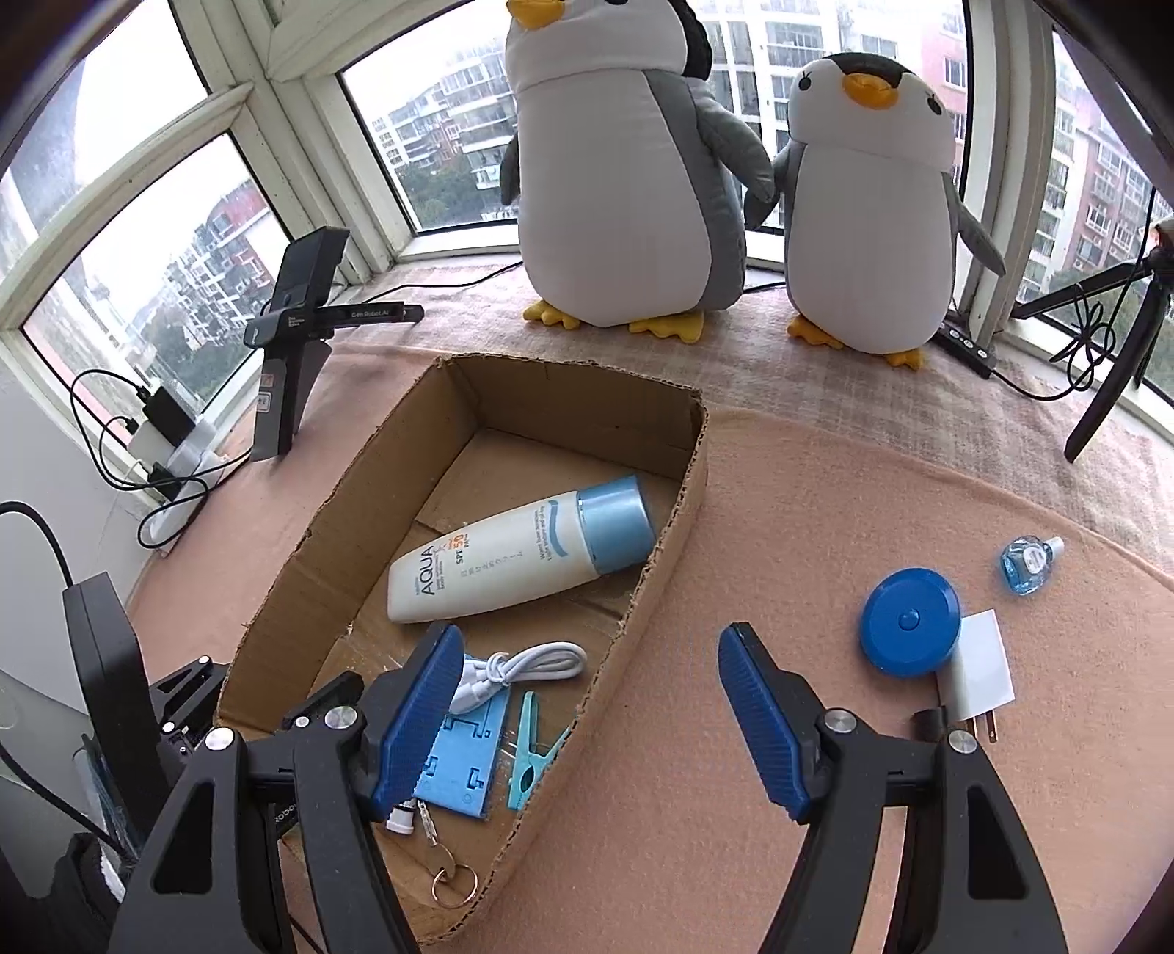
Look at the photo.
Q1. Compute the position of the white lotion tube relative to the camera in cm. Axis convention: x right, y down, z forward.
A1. (-1.6, 1.5, 19.7)

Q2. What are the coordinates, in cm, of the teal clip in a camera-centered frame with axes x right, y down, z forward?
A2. (-2.5, 10.5, 16.6)

